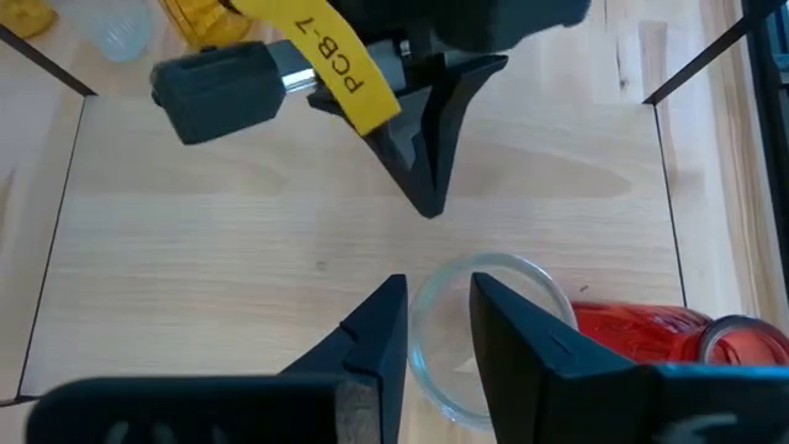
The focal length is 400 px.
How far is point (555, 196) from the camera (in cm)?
26.9
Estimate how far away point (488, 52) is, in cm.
10.5
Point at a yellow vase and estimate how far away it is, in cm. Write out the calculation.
Pixel: (210, 25)
Opposite edges: (174, 24), (250, 24)
Span in pixels = 250 − 174 = 76 px
True span ≈ 5.8 cm
Distance from the camera = focal length × true span / span in pixels = 400 × 5.8 / 76 = 30.5 cm
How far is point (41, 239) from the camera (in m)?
0.30
